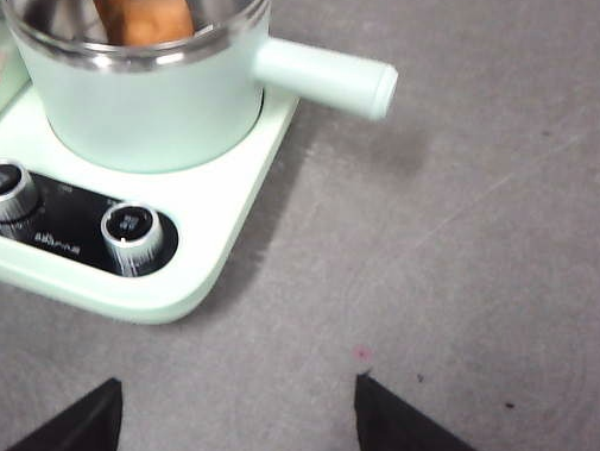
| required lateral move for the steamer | left |
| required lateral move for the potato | left |
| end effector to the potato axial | 9.3 inches |
